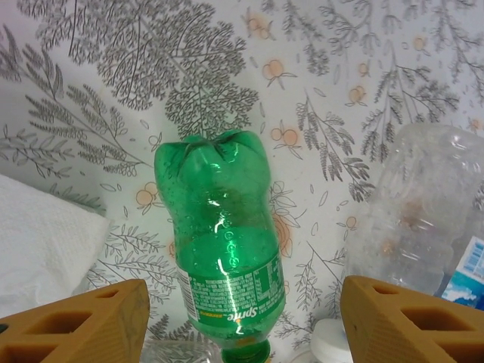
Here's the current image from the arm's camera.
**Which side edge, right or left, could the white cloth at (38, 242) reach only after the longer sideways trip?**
right

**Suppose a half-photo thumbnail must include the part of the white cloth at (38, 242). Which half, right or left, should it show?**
left

